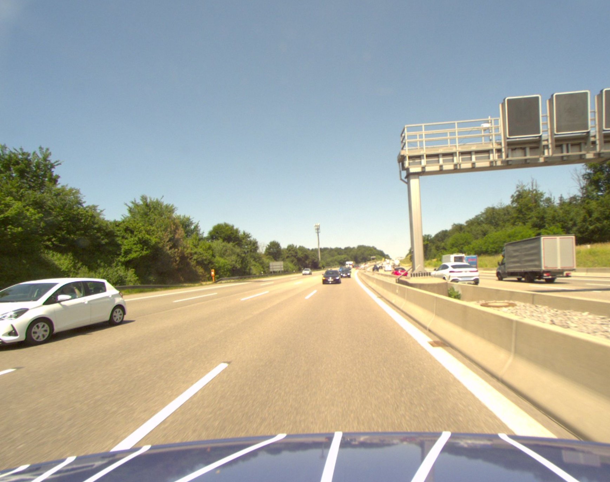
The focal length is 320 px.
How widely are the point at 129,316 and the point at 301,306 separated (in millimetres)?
6595

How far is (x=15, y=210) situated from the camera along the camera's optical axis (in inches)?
989

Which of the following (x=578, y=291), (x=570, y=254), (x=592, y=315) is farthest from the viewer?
(x=570, y=254)

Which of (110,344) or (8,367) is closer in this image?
(8,367)

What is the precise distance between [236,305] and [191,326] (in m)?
5.61

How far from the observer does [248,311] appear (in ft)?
42.9

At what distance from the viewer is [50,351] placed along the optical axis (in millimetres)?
7728

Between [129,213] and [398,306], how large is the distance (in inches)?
2153

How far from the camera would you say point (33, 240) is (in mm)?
30075

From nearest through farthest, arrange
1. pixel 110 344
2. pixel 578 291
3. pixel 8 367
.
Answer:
pixel 8 367, pixel 110 344, pixel 578 291

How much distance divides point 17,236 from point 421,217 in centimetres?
2954

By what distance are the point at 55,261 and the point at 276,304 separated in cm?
2446

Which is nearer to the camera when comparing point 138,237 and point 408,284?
point 408,284

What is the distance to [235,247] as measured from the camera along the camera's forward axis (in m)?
67.8

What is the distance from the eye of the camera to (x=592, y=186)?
65466 mm

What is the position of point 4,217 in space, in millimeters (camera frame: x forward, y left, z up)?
(24753, 20423, 1431)

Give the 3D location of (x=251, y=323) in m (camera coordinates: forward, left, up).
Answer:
(10.18, 1.64, -2.64)

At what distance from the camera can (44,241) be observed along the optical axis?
3039 cm

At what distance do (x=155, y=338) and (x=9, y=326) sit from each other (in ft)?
9.14

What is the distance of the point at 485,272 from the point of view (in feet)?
50.2

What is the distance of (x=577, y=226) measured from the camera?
55.4 meters

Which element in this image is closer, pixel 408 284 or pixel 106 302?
pixel 106 302

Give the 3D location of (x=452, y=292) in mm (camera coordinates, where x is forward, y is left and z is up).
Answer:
(11893, -5870, -2032)
